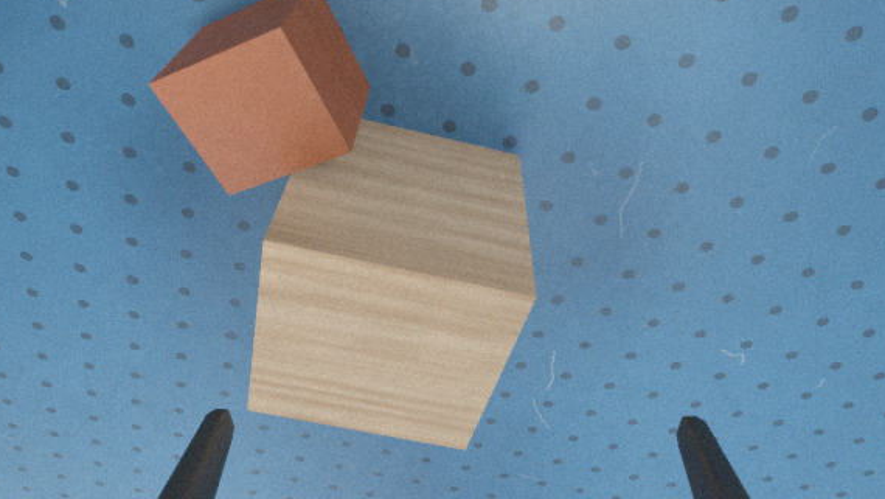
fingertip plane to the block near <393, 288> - 1.2 cm.
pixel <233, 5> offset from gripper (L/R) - 4.9 cm left.
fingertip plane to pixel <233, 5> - 6.2 cm.
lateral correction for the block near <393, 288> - Left.
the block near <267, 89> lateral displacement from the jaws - 3.5 cm left.
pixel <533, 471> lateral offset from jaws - 3.2 cm right.
